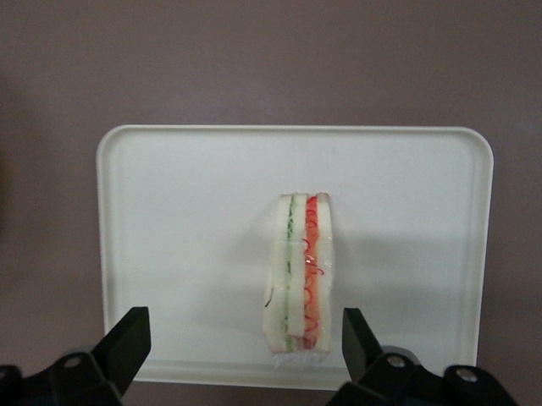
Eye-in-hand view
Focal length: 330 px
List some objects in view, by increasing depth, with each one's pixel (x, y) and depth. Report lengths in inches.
- wrapped sandwich: [296, 316], 10.5 in
- white plastic tray: [186, 212], 13.1 in

